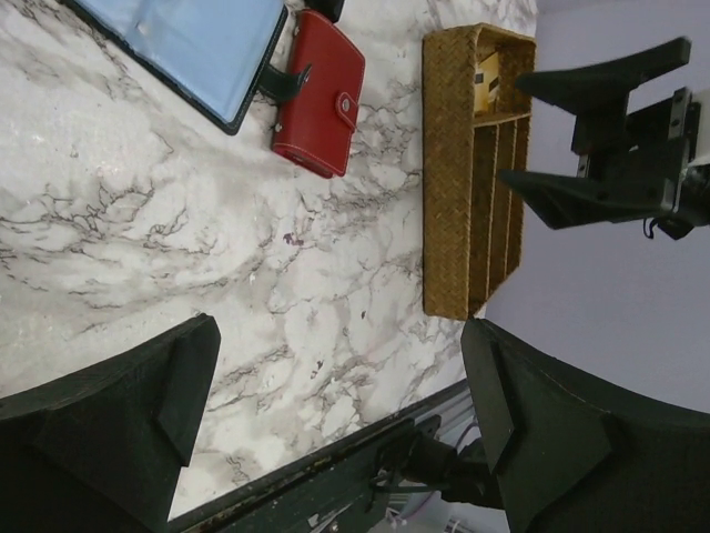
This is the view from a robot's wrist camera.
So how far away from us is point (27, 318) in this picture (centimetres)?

21.0

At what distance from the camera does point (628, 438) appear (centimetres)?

6.0

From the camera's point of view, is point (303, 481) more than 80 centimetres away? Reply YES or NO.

NO

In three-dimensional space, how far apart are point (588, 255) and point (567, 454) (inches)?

31.9

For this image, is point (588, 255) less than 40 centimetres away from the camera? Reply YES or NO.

NO

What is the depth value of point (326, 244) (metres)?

0.398

